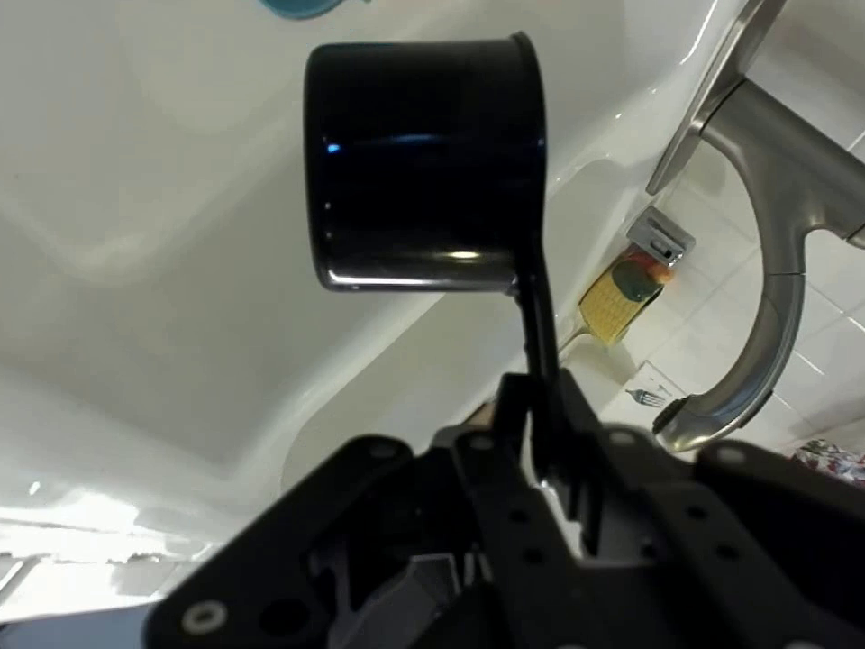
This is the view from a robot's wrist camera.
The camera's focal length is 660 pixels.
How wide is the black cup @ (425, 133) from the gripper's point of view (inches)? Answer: 2.1 in
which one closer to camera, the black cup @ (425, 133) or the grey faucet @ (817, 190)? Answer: the black cup
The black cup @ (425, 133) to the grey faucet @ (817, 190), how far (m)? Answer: 0.478 m
